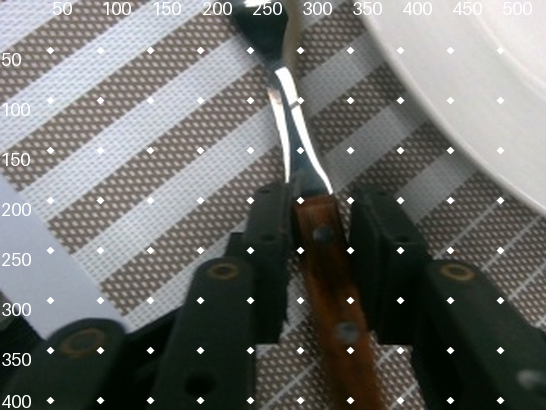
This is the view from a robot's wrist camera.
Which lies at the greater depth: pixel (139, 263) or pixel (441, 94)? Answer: Pixel (139, 263).
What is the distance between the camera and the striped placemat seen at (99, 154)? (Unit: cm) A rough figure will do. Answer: 11 centimeters.
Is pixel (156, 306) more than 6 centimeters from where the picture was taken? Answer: Yes.
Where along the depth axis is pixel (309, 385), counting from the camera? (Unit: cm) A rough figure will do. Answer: 11 centimeters.
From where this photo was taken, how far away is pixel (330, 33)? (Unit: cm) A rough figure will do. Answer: 11 centimeters.
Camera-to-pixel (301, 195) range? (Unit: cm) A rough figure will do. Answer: 10 centimeters.
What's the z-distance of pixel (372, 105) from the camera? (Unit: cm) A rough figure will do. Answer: 11 centimeters.
